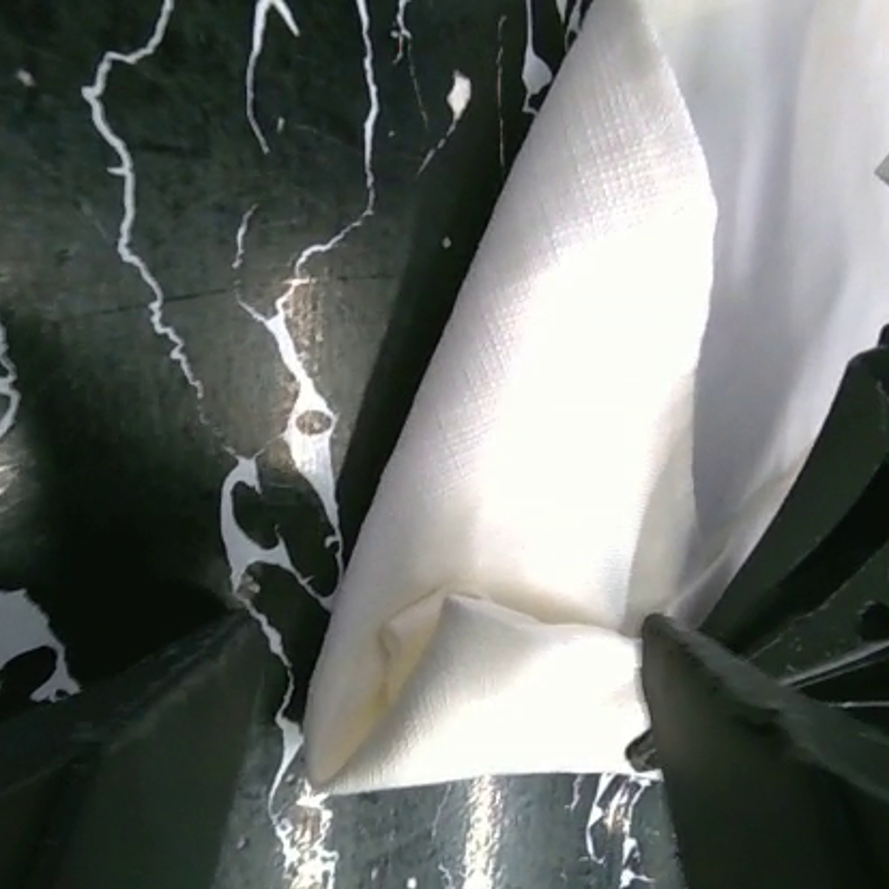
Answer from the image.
forward distance from the jaw tips along the approach axis to the napkin at (694,252) (mm) = 71
